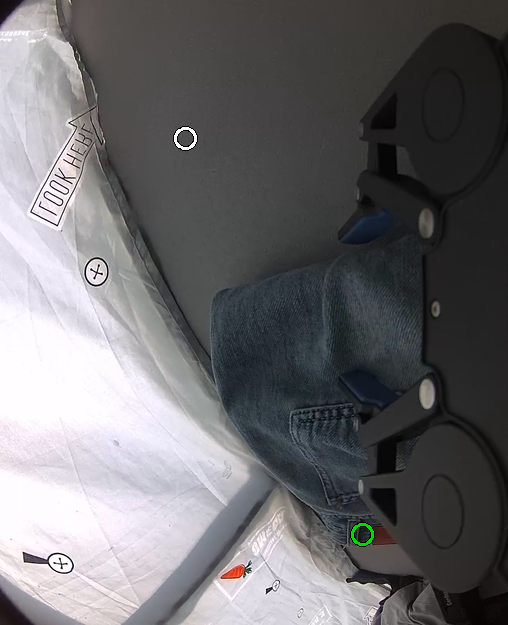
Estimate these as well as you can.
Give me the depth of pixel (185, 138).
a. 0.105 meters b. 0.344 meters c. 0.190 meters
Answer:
c.
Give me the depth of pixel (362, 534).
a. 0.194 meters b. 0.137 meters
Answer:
a.
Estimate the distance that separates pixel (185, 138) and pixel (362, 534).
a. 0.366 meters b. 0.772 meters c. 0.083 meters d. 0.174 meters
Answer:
a.
